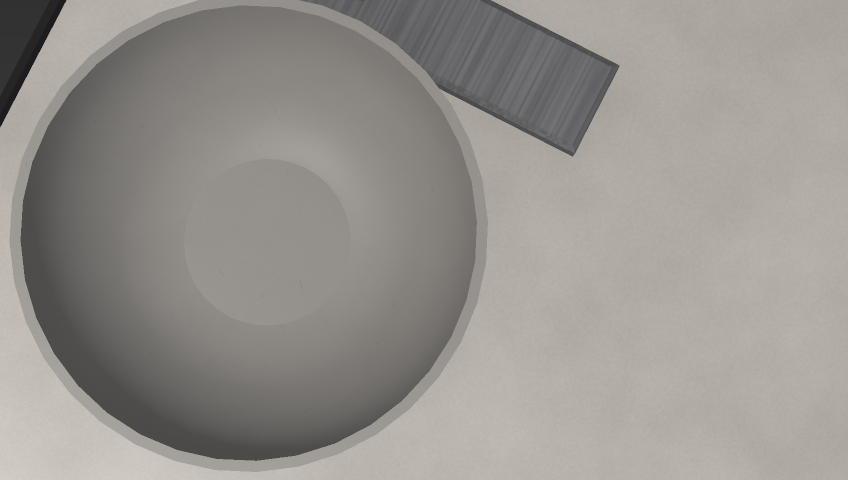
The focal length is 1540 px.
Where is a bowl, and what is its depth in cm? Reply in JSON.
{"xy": [248, 233], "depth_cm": 46.8}
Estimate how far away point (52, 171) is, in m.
0.434
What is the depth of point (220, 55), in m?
0.449
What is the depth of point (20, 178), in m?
0.420
